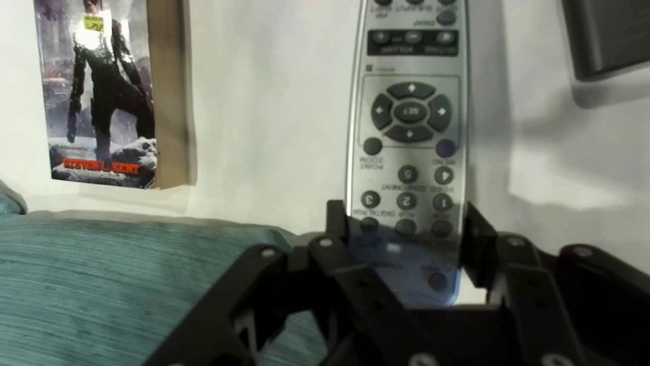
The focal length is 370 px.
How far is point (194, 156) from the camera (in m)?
0.27
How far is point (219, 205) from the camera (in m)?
0.27
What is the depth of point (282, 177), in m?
0.25
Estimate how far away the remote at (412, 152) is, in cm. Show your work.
True size: about 4.6 cm
Edge pixels: (348, 150), (466, 155)
Apparent size = sqrt((466 - 348)^2 + (155 - 150)^2) = 118 px
Distance = focal length * true size / apparent size = 370 * 4.6 / 118 = 14.4 cm
